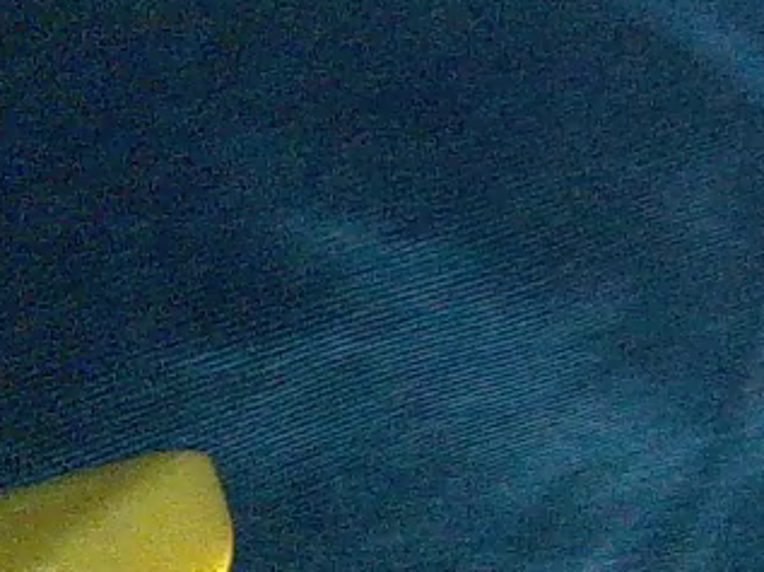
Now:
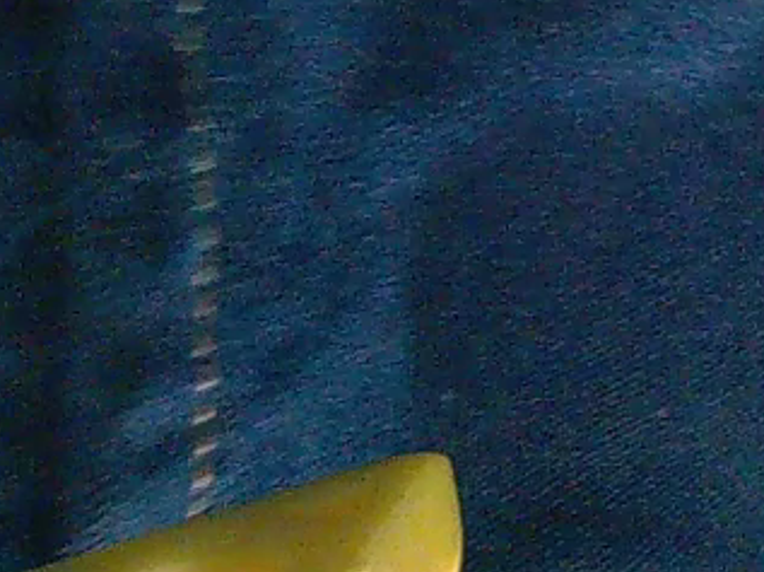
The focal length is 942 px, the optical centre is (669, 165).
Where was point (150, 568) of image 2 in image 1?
on the gripper
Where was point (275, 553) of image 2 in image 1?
on the gripper
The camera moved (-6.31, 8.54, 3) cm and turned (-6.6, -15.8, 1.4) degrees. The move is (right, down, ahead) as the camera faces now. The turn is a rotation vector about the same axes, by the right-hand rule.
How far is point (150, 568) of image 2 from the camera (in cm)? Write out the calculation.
Match in image 1: it moves with the camera, so can't triangulate
Depth by eye ≈ 6.8 cm
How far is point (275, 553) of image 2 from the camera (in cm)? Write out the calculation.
Match in image 1: it moves with the camera, so can't triangulate
Depth by eye ≈ 7.1 cm
